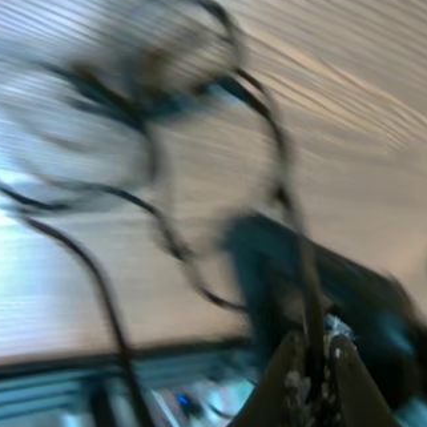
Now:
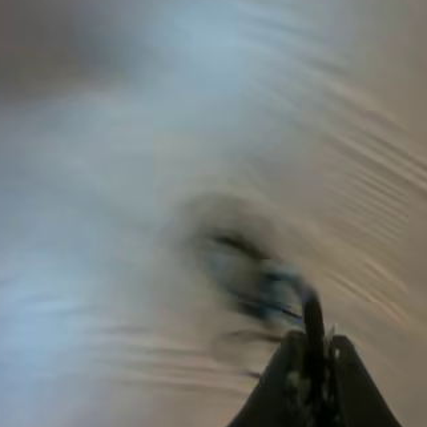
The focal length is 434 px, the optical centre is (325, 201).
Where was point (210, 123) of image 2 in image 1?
out of view
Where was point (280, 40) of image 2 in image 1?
out of view
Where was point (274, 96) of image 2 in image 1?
out of view
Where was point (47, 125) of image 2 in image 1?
out of view
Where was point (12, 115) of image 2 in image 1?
out of view
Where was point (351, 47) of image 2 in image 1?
out of view
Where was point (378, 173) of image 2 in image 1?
out of view
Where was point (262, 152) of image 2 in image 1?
out of view
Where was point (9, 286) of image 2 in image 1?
out of view
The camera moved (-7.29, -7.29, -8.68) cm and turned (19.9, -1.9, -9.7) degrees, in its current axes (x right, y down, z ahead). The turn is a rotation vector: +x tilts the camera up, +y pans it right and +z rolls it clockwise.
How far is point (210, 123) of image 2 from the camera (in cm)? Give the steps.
Same point in image 1: out of view, so can't triangulate
Estimated depth ~ 33.1 cm
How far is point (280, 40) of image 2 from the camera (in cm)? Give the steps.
Same point in image 1: out of view, so can't triangulate
Estimated depth ~ 33.0 cm
